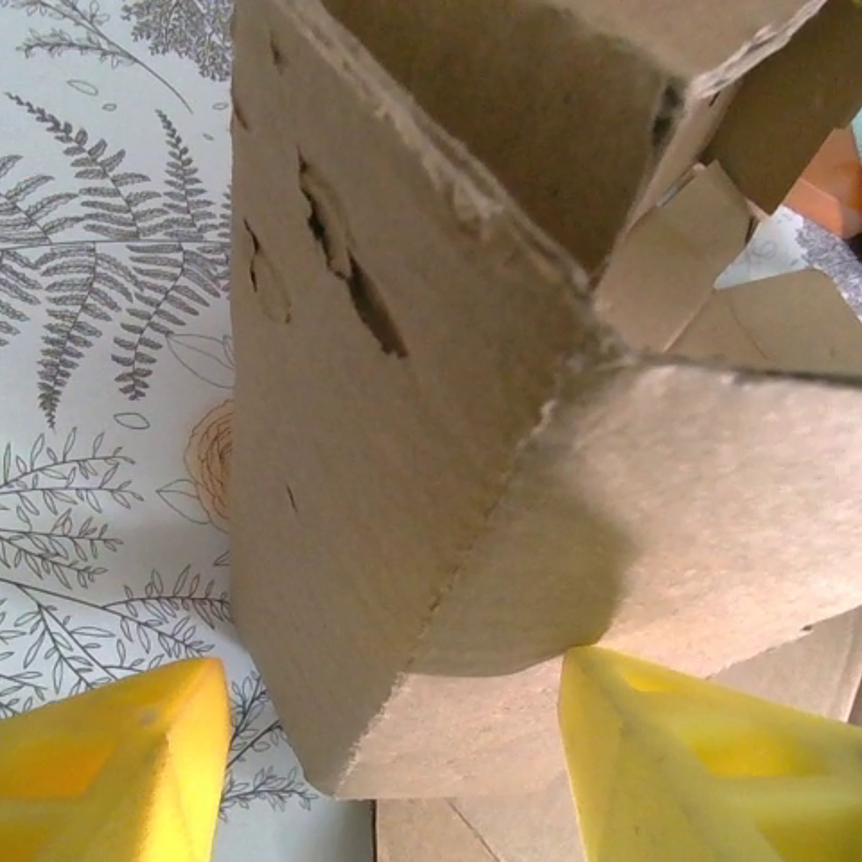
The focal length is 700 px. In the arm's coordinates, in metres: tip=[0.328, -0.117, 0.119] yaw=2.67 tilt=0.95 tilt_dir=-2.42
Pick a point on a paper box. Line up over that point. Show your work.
Paper box: pixel (485, 483)
Spot straight below the gripper: (394, 688)
Error right in the picture ≈ -0.013 m (measured parallel to the ground, though from here the point appears right of the landing spot)
Error up in the picture ≈ 0.014 m
Picture right, in the arm's axes = (cos(yaw), sin(yaw)) = (cos(2.67), sin(2.67)) = (-0.891, 0.454)
Picture up, in the arm's axes = (-sin(yaw), cos(yaw)) = (-0.454, -0.891)
Move = error right × picture right + error up × picture up = -0.013 × (-0.891, 0.454) + 0.014 × (-0.454, -0.891) = (0.005, -0.018) m
Target = tip + move = (0.328, -0.117) + (0.005, -0.018) = (0.333, -0.135) m
Length of the move = √(0.005² + (-0.018)²) = 0.019 m
Lined up before moving (within 0.02 m)? 0.019 < 0.02, so yes
